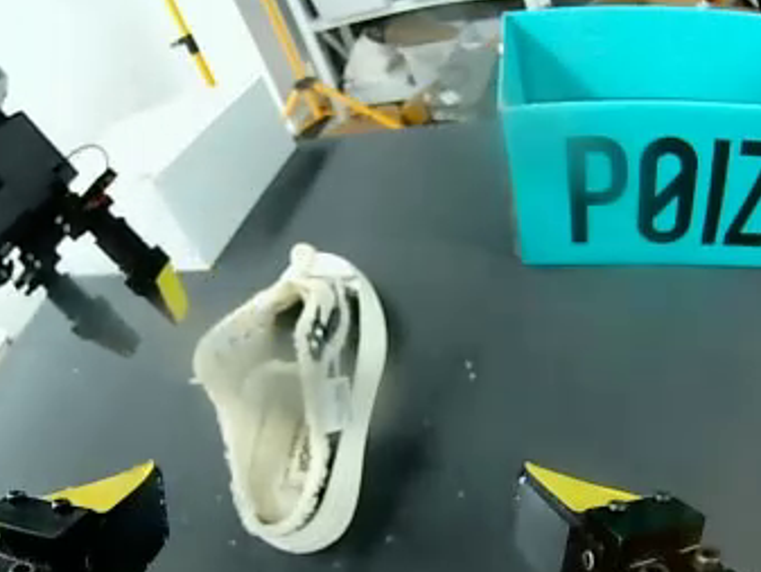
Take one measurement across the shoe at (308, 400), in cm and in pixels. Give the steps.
Real size ≈ 13.1 cm
Edge pixels: (192, 377), (374, 413)
Size in the image = √((374 − 192)² + (413 − 377)²) = 186 px
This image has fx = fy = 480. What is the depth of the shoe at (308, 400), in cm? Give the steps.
Depth = focal length × real size / size in the image = 480 × 13.1 / 186 = 33.8 cm
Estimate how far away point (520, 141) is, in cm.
32.3
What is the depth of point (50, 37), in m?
1.321
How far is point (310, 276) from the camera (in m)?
0.377
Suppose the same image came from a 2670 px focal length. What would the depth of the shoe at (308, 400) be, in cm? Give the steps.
Depth = focal length × real size / size in the image = 2670 × 13.1 / 186 = 188.0 cm
